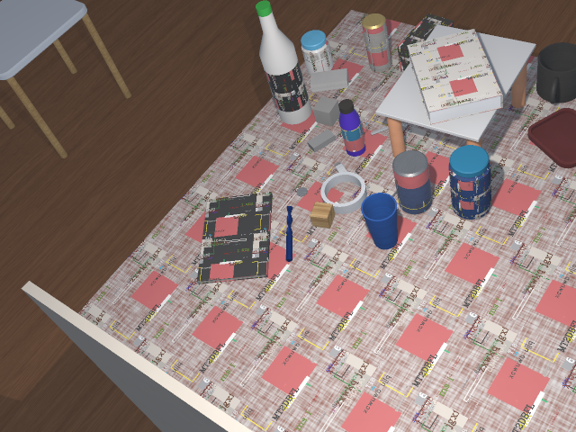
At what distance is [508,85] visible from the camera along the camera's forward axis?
1358 millimetres

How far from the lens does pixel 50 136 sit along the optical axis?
2.818 meters

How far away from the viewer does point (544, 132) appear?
4.758 feet

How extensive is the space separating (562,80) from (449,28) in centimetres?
25.1

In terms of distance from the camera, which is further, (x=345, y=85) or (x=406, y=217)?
(x=345, y=85)

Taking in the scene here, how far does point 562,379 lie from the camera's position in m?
1.143

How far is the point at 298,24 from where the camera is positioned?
309.4 centimetres

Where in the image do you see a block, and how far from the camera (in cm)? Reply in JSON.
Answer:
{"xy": [321, 140], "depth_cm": 156.3}

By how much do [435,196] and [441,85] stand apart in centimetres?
21.8

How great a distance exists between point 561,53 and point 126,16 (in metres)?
2.441

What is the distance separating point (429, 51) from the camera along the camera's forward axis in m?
1.414

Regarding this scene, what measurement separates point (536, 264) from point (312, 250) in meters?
0.417

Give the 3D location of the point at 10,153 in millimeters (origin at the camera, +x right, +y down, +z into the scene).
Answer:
(-1168, -263, 3013)

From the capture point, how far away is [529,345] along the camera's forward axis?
46.87 inches

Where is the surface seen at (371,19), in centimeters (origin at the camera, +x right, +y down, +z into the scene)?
(18.4, -43.6, 158.7)

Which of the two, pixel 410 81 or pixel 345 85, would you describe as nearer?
pixel 410 81

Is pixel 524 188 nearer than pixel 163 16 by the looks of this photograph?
Yes

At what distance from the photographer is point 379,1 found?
3064 mm

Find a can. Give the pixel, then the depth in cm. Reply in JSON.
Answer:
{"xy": [412, 182], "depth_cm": 132.3}
